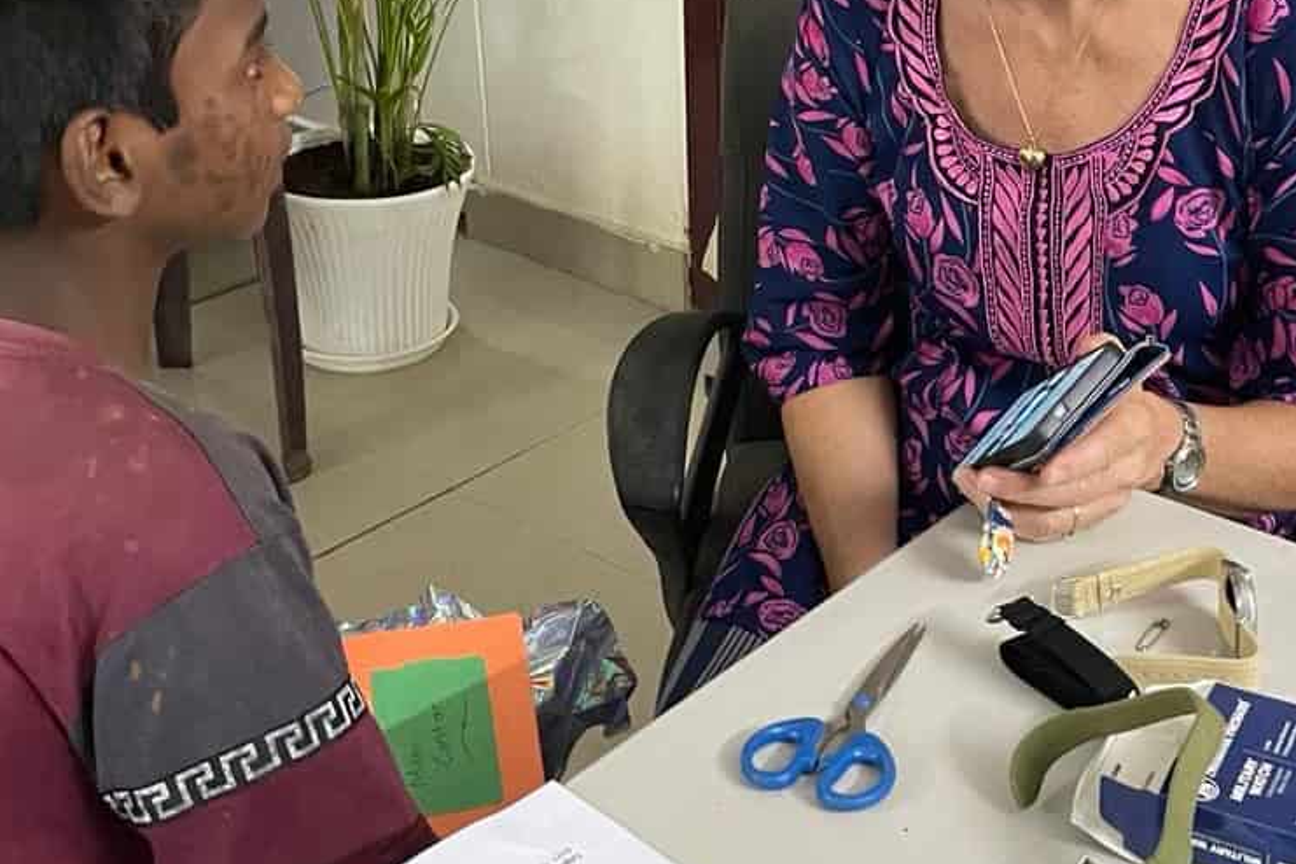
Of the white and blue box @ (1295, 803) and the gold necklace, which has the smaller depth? The white and blue box
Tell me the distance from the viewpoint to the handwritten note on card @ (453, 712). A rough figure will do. 1.4 m
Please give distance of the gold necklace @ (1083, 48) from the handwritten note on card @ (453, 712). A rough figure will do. 0.4 m
